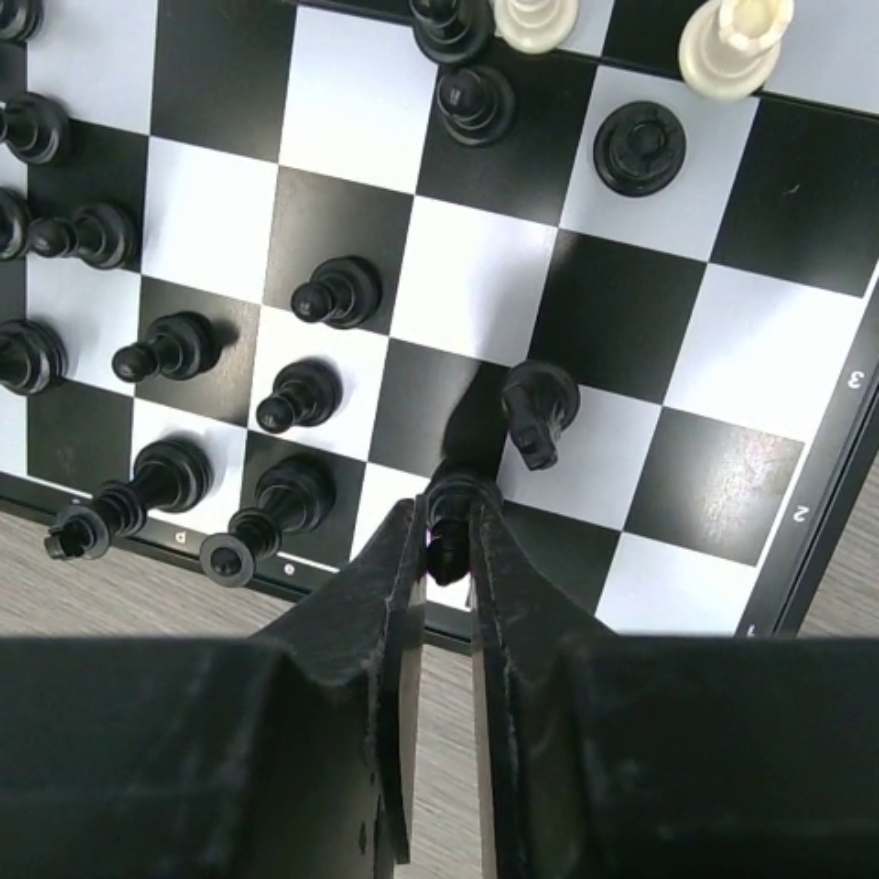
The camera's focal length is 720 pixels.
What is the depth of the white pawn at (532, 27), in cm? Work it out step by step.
Real size ≈ 1.4 cm
Edge pixels: (497, 27), (572, 27)
Apparent size = 572 − 497 = 75 px
Depth = focal length × real size / apparent size = 720 × 1.4 / 75 = 13.4 cm
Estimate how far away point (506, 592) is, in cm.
9.6
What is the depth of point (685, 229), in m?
0.145
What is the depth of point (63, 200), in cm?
16.9
